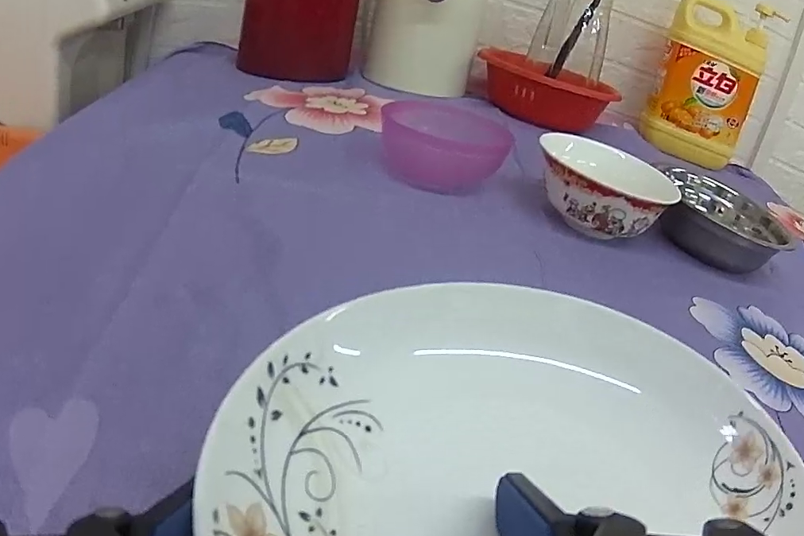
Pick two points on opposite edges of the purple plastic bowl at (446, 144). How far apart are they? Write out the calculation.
Actual size ≈ 8.7 cm
Edges: (382, 127), (498, 169)
Size in the image = √((498 - 382)² + (169 - 127)²) = 123 px
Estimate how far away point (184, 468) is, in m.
0.19
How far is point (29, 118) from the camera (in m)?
0.56
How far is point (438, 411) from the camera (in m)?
0.18
